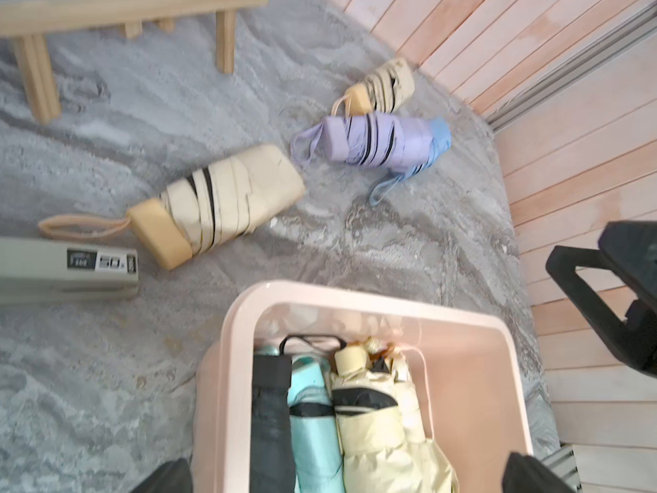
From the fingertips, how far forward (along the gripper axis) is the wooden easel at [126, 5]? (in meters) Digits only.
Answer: 0.215
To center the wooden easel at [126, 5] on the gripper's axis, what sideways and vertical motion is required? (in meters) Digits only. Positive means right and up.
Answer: (-0.147, 0.141)
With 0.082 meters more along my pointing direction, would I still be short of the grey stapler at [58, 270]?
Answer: Yep.
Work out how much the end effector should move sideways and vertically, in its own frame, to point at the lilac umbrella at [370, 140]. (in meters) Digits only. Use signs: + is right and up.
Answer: (0.029, 0.045)
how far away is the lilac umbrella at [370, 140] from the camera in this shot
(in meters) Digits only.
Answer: 0.419
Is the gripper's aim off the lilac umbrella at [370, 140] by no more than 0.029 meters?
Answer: Nope.
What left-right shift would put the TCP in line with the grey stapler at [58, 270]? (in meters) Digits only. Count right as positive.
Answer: -0.176
